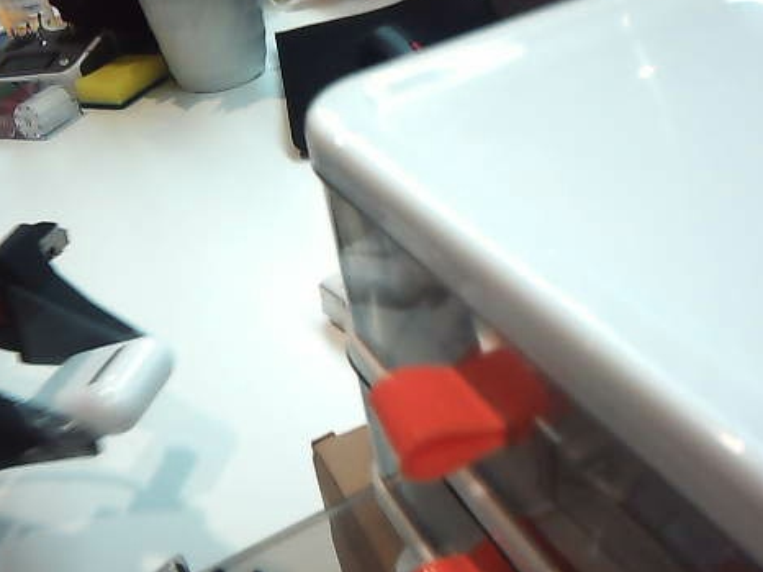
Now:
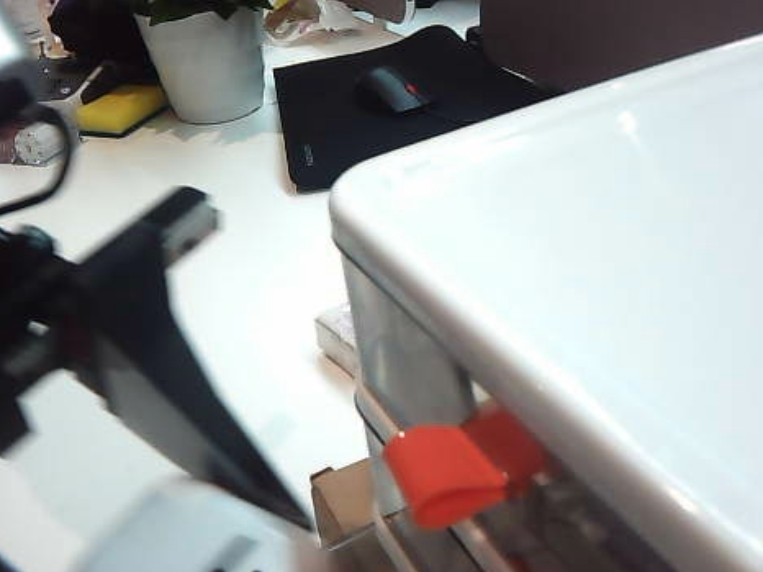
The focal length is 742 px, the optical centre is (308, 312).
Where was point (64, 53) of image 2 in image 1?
[62, 24]
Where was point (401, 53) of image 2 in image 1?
[406, 11]
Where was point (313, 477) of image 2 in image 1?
[315, 443]
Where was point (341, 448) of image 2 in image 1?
[347, 413]
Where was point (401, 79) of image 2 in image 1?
[406, 37]
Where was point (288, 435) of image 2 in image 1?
[294, 401]
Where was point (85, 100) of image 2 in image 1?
[85, 72]
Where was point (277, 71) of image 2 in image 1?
[279, 35]
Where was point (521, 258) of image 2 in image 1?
[517, 170]
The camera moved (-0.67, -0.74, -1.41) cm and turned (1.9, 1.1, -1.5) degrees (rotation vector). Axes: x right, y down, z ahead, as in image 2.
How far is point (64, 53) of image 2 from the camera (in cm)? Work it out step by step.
In image 1: (62, 24)
Lens distortion: small
With the camera's turn undone = (62, 24) rotated by (-1.9, -1.1, 1.5) degrees = (57, 44)
Shift in y = 44 - 53 = -9 px, too small to triangulate
Estimated depth ≈ 115.7 cm
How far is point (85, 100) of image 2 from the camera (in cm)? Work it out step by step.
In image 1: (85, 72)
Lens distortion: small
With the camera's turn undone = (85, 72) rotated by (-1.9, -1.1, 1.5) degrees = (78, 92)
Shift in y = 92 - 100 = -8 px, too small to triangulate
Estimated depth ≈ 101.5 cm
